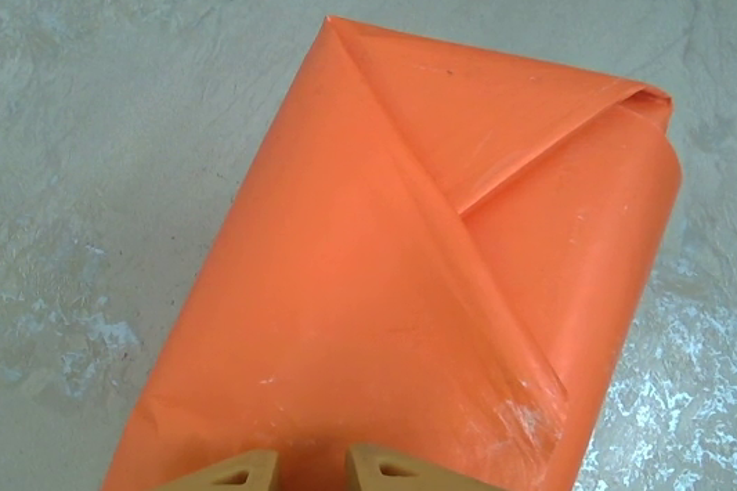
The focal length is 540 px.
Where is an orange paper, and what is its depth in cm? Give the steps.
Position in the image: (423, 262)
Endpoints: (223, 229), (599, 410)
Size in pixels = sqrt((599 - 223)**2 + (410 - 229)**2) = 417 px
True size ~ 8.0 cm
Distance = focal length * true size / size in pixels = 540 * 8.0 / 417 = 10.4 cm
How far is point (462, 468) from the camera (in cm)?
9.1
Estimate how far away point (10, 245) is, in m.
0.271
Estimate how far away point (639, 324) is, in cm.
24.2
